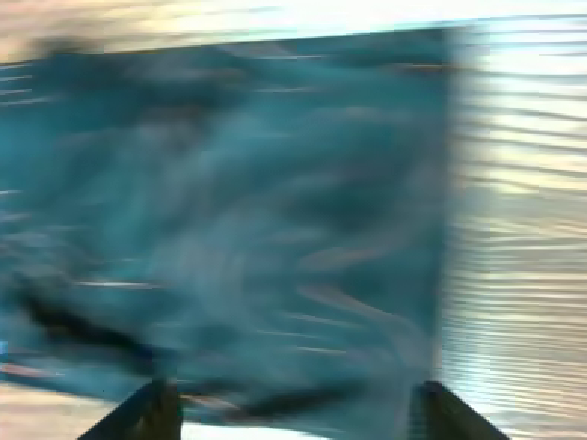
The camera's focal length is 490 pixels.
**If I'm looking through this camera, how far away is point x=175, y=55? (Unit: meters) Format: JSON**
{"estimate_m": 0.216}

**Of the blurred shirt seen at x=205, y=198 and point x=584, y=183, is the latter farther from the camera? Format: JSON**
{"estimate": false}

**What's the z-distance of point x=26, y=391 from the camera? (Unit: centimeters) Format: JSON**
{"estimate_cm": 29.3}

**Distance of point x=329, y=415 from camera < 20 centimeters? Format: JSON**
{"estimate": false}

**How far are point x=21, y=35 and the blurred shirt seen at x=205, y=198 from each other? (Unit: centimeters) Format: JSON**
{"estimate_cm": 11.4}

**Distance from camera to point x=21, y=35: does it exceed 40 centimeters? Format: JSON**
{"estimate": false}

